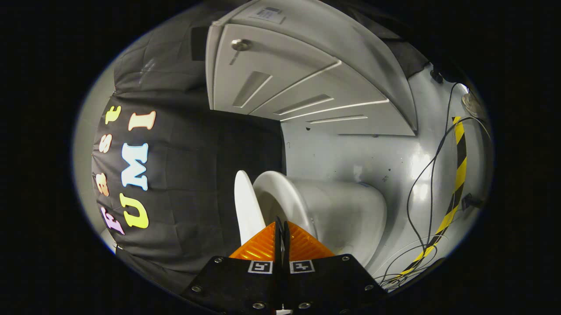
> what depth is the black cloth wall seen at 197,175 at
It's 90.5 centimetres away.
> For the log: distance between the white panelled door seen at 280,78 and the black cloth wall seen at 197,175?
Around 99.7 centimetres, point to point.
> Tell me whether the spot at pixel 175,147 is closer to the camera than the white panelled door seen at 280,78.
No.
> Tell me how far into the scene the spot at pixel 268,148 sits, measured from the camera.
Around 126.8 centimetres.
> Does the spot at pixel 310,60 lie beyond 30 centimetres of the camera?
No.
